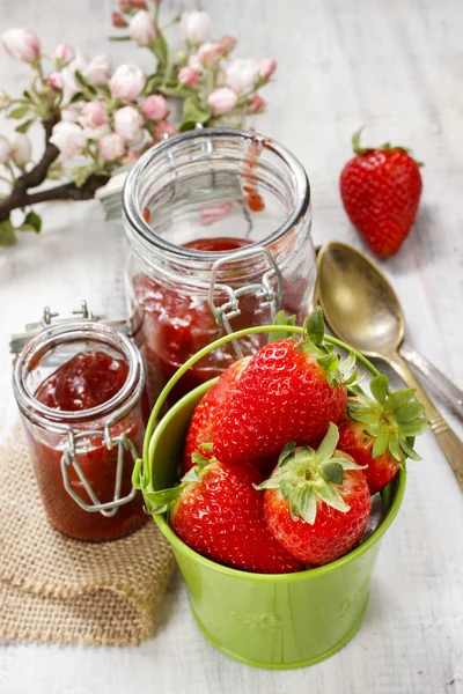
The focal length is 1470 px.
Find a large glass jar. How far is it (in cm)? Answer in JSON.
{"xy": [213, 246], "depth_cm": 67.3}
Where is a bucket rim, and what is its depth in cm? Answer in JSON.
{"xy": [269, 577], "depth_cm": 54.5}
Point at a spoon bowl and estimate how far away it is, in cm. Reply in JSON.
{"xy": [359, 301], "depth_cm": 72.3}
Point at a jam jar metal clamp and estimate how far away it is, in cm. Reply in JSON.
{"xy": [245, 290], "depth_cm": 60.8}
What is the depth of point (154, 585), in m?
0.631
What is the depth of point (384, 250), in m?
0.758
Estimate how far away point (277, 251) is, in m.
0.612
